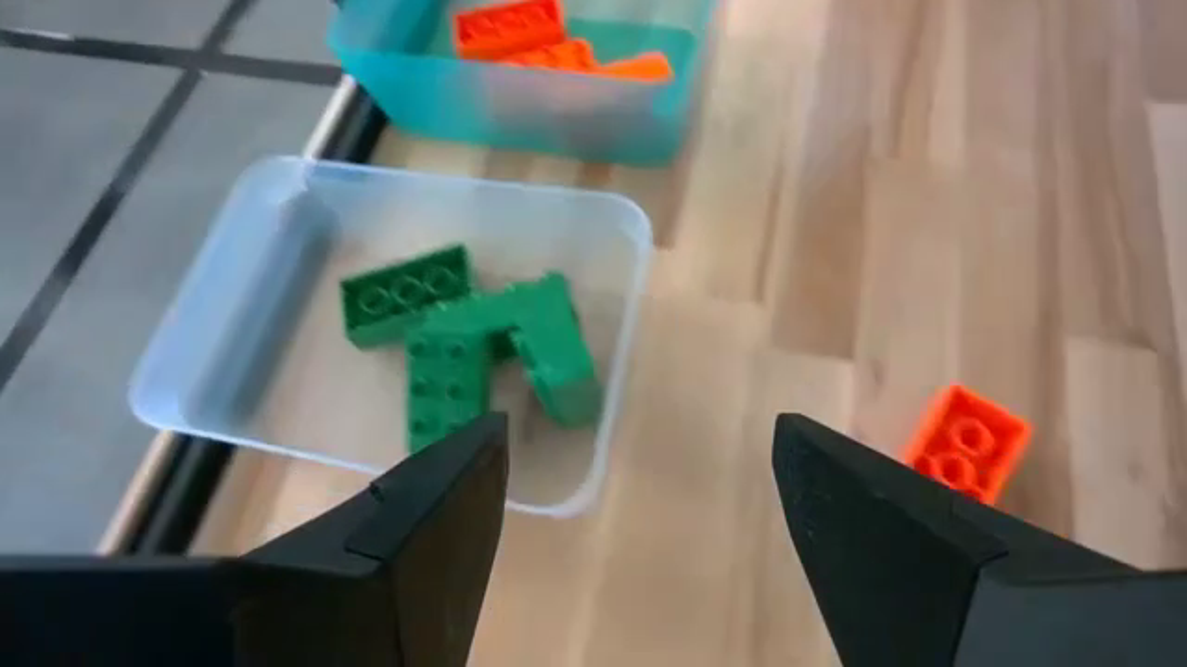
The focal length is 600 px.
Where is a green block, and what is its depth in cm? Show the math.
Position in the image: (390, 295)
Endpoints: (343, 319), (469, 280)
Apparent size = √((469 − 343)² + (319 − 280)²) = 132 px
True size ≈ 6.2 cm
Distance from the camera = focal length × true size / apparent size = 600 × 6.2 / 132 = 28.2 cm
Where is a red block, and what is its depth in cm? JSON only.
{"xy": [967, 447], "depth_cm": 23.4}
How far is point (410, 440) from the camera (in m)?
0.25
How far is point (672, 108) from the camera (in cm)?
28.1
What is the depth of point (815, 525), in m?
0.09
